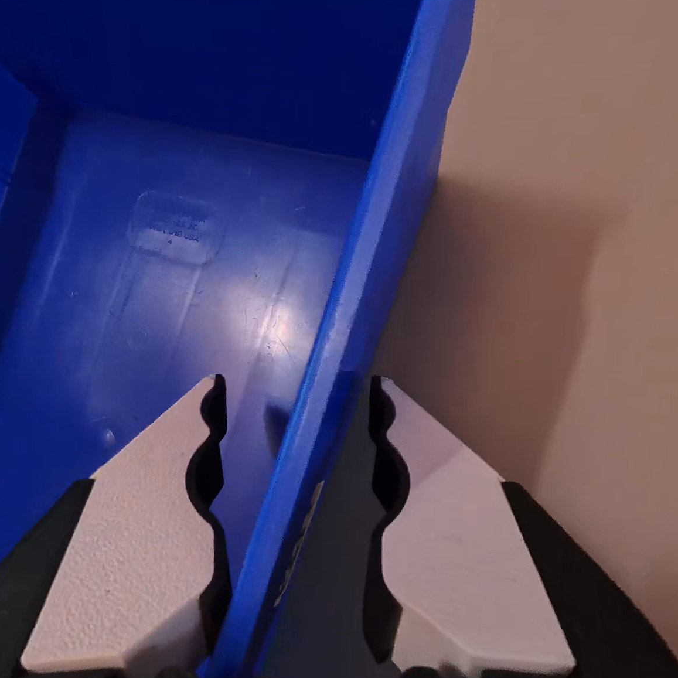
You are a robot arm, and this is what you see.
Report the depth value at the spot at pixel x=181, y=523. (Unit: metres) It's about 0.075 m away.
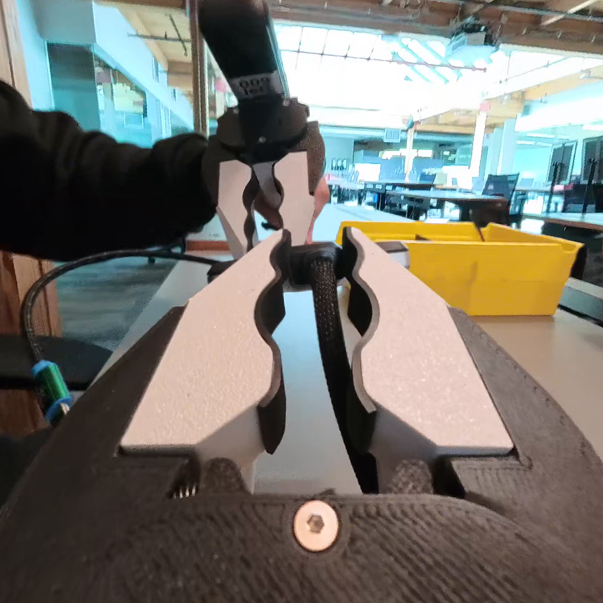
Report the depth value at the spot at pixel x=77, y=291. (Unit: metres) It's about 2.847 m away.
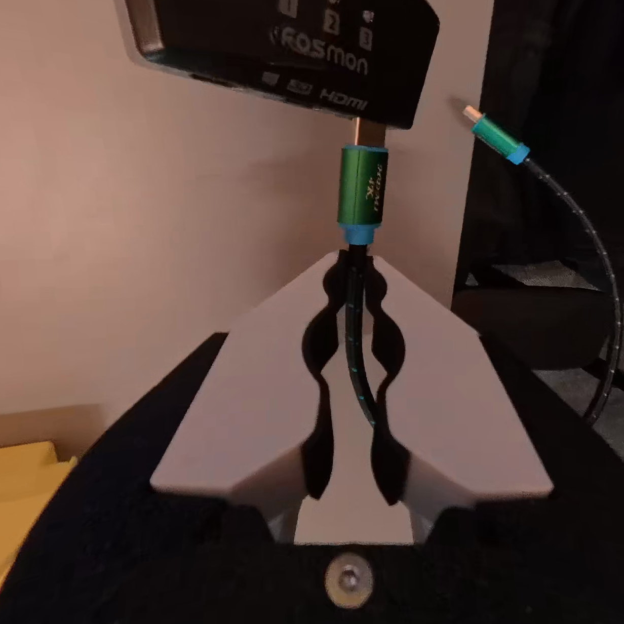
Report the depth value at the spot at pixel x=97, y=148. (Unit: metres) It's about 0.215 m away.
